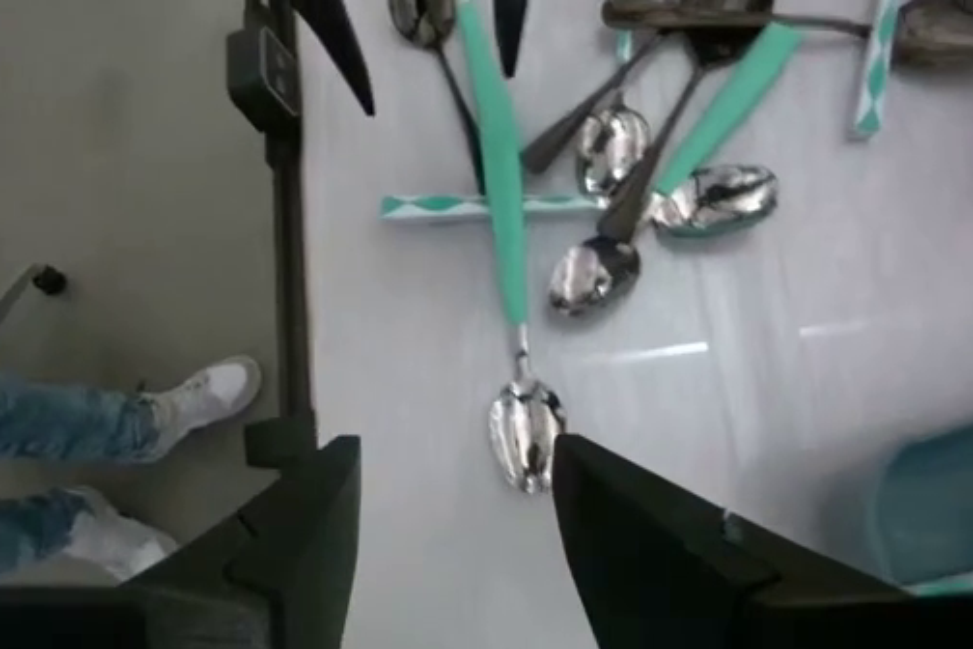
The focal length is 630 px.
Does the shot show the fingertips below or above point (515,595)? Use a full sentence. In the shot, the fingertips are above point (515,595).
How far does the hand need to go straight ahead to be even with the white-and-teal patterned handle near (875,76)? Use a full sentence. Measured along the approach axis, the fingertips are short of the white-and-teal patterned handle near (875,76) by 241 mm.
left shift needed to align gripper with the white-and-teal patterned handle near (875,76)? No.
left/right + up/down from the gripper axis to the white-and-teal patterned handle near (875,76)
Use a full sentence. The sideways and vertical offset from the gripper's axis to the white-and-teal patterned handle near (875,76) is 229 mm right and 75 mm up.
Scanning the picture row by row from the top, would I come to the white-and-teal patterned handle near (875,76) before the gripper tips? Yes.
